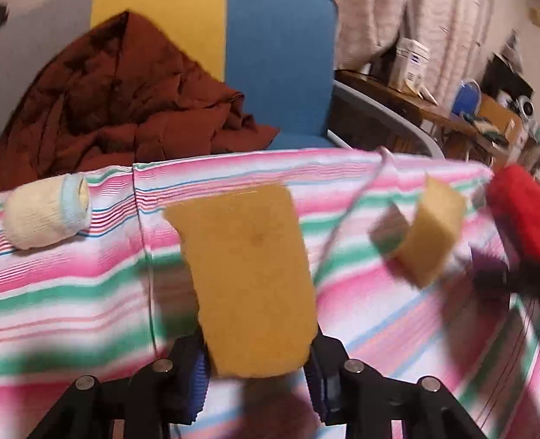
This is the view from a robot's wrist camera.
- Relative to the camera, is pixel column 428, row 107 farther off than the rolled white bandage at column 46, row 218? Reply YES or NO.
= YES
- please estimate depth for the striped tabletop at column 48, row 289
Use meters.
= 0.119
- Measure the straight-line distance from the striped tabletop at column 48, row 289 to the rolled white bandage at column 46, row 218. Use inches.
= 1.8
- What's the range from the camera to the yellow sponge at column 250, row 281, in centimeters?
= 9.1
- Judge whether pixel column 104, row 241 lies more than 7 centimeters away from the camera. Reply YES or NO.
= YES
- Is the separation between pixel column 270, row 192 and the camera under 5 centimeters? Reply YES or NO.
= NO
